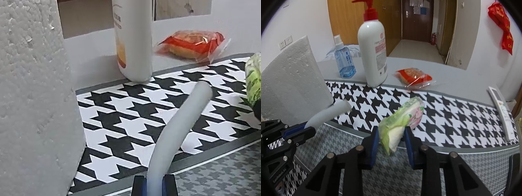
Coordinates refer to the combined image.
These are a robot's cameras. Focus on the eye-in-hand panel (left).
The estimate for the length of the red snack packet @ (x=192, y=45) is 8.0 cm.
Looking through the camera, the white foam tube @ (x=175, y=133) is about 12.6 cm away.
For the grey table @ (x=249, y=31) versus the white pump bottle @ (x=131, y=12), the deeper object is the grey table.
The real-world distance between the red snack packet @ (x=192, y=45) and the white pump bottle @ (x=131, y=12) is approximately 10.6 cm.
